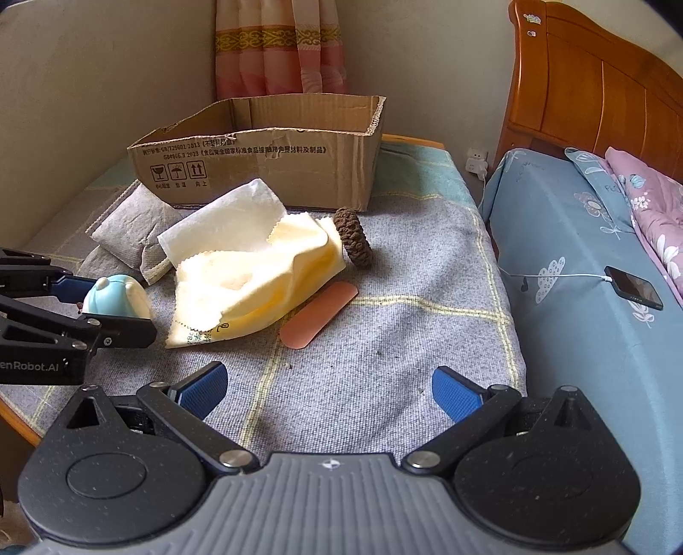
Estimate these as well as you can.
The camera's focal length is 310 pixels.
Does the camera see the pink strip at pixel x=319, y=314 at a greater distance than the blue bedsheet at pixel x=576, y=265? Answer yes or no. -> no
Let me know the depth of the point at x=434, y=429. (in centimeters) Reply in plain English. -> The camera is separated from the point at x=434, y=429 by 14.8 cm.
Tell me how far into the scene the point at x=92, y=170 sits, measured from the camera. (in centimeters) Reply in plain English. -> Looking through the camera, the point at x=92, y=170 is about 39.6 cm away.
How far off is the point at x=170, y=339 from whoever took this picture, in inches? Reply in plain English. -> The camera is separated from the point at x=170, y=339 by 7.1 in.
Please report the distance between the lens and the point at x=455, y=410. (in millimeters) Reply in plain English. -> The point at x=455, y=410 sits 107 mm from the camera.
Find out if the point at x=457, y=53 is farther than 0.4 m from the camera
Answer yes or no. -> yes
